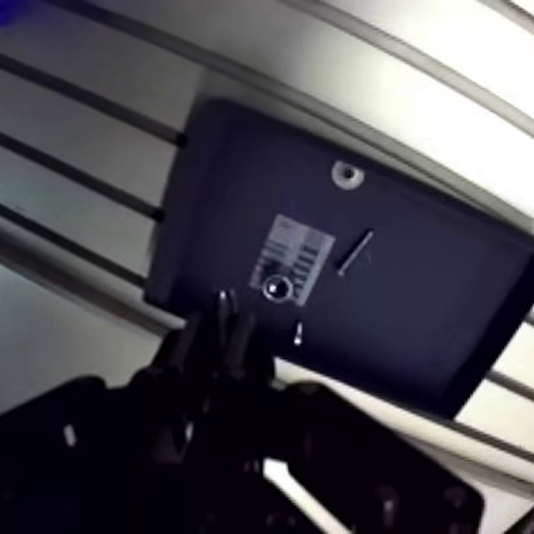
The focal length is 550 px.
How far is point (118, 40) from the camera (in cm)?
27.3
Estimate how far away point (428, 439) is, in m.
0.388
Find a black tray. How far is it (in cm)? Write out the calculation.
Pixel: (412, 320)
Opposite edges: (166, 192), (511, 333)
Span in pixels = sqrt((511 - 166)^2 + (333 - 192)^2) = 373 px
Actual span: about 21.4 cm
Distance = focal length * actual span / span in pixels = 550 * 21.4 / 373 = 31.6 cm
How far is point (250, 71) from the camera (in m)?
0.282
